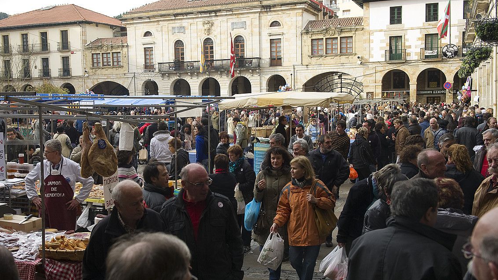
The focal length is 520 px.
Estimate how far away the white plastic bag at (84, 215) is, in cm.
682.8
